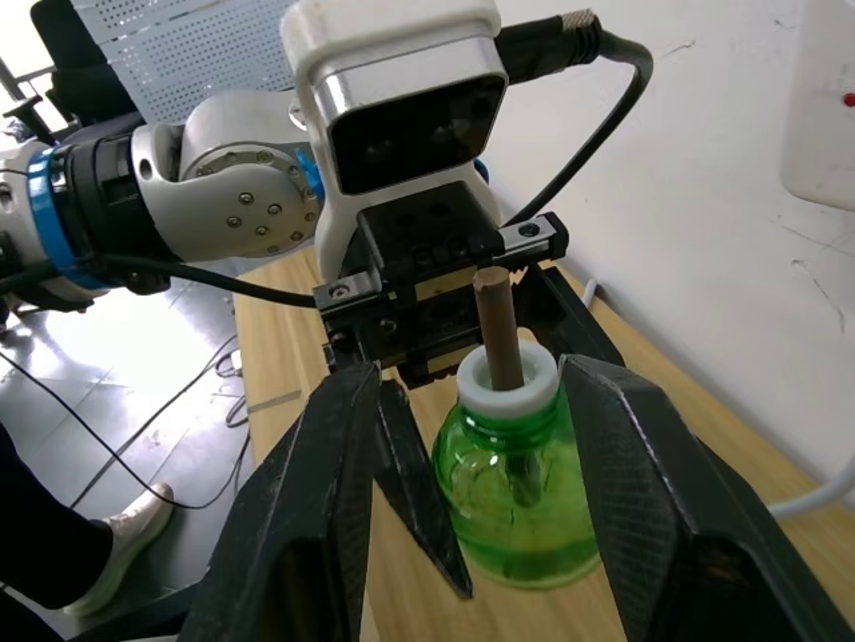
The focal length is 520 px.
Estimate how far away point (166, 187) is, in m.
0.195
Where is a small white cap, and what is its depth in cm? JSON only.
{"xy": [497, 404], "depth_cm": 11.0}
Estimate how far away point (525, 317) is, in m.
0.174
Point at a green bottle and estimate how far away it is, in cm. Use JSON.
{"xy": [505, 455], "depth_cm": 11.3}
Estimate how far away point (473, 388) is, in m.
0.115
